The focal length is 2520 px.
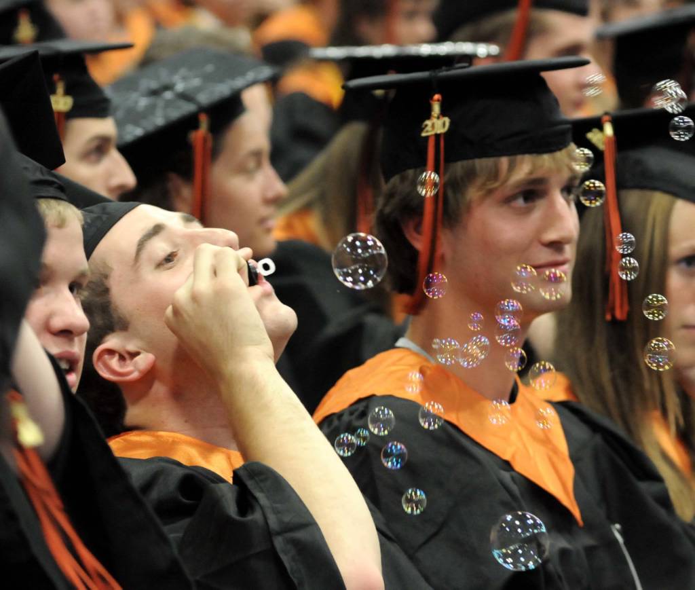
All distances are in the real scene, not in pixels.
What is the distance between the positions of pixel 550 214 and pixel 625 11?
7639 mm

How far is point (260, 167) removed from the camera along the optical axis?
28.0ft

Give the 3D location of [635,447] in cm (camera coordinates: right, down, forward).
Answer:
(71, 38, 621)

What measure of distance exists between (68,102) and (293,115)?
18.1ft

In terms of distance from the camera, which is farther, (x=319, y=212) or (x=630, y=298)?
(x=319, y=212)

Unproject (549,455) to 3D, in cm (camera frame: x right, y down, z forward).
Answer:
(46, 37, 575)

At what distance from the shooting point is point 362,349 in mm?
8219

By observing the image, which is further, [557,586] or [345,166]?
[345,166]

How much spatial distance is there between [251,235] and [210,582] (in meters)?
4.56

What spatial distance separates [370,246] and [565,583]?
82cm

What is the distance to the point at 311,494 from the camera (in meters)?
4.16

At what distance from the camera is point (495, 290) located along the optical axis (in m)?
5.59

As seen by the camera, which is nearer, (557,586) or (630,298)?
(557,586)

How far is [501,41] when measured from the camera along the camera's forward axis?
9656 millimetres

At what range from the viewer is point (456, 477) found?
5.27 meters

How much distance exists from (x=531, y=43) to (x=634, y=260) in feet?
11.8

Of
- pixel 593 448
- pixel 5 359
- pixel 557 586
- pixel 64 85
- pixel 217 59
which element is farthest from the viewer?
pixel 217 59

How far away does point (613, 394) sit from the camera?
21.8ft

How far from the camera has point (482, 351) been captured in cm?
543

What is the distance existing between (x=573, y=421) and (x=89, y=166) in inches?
72.1

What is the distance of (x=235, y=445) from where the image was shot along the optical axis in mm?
5047

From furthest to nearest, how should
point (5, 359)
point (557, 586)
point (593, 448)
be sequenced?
point (593, 448) → point (557, 586) → point (5, 359)

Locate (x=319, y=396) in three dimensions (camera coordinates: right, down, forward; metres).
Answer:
(-0.09, 0.33, 8.16)
